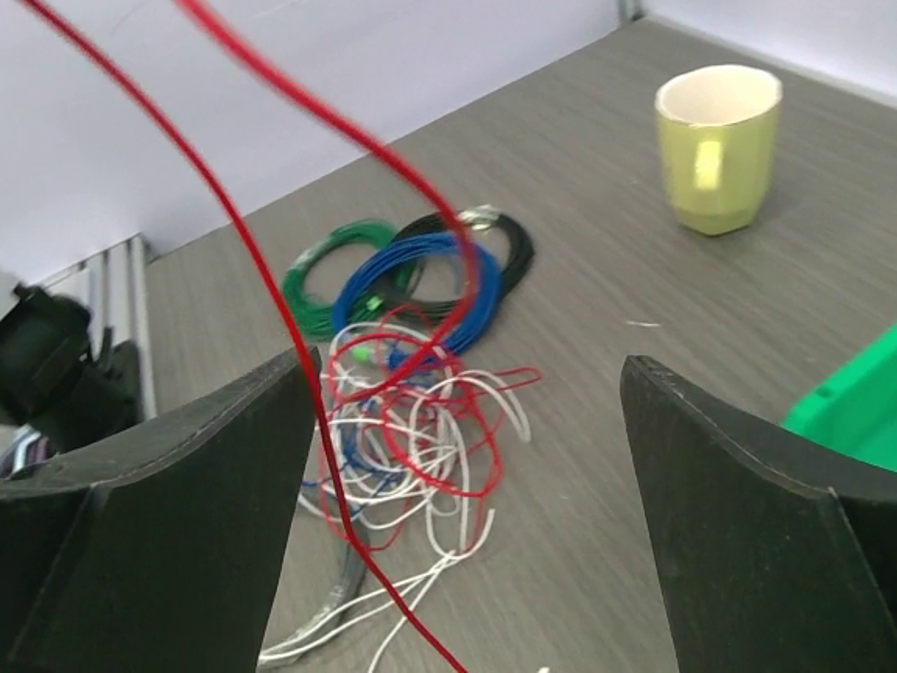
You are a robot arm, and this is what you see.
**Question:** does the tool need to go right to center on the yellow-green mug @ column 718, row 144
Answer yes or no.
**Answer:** Yes.

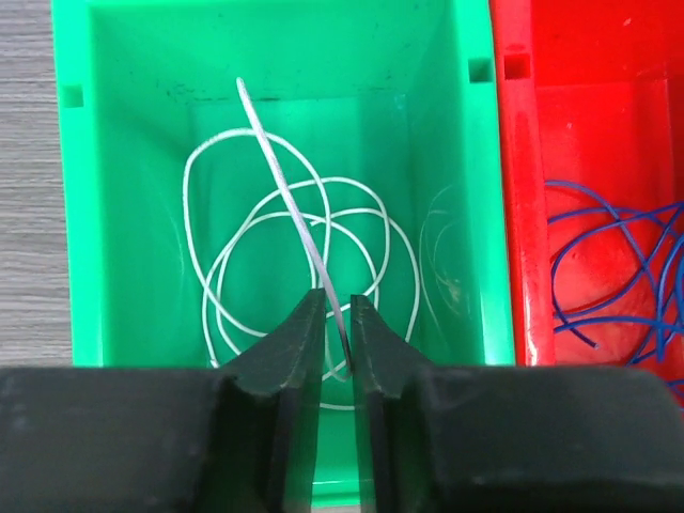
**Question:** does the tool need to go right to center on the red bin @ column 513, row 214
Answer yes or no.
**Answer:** Yes.

